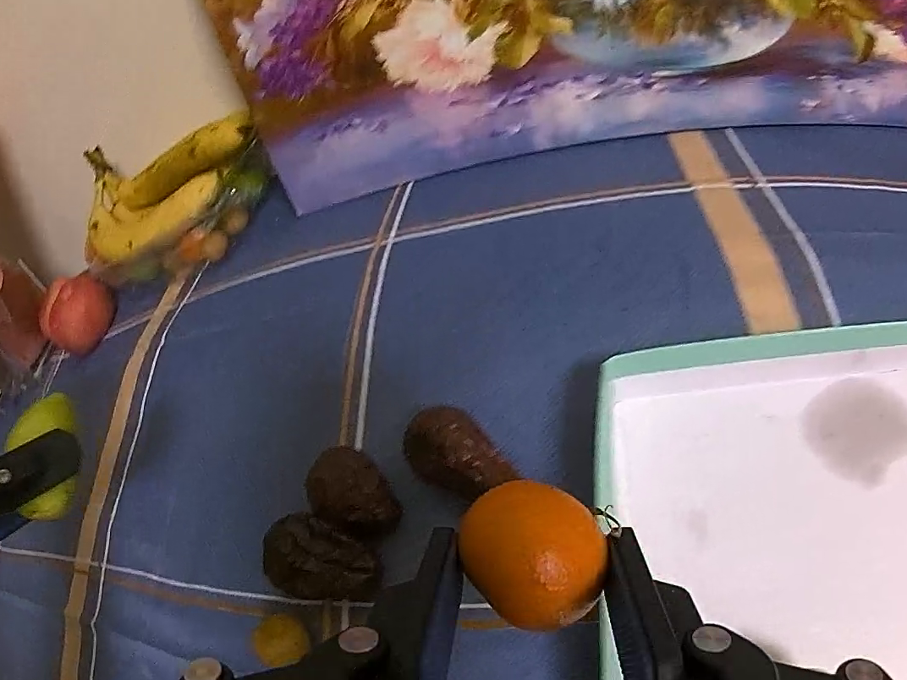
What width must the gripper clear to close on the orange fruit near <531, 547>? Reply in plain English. It's about 2.9 cm across.
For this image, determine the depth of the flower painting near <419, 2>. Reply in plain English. That's 25.6 cm.
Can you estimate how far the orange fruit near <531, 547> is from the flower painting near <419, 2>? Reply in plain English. Best guess: 34.0 cm.
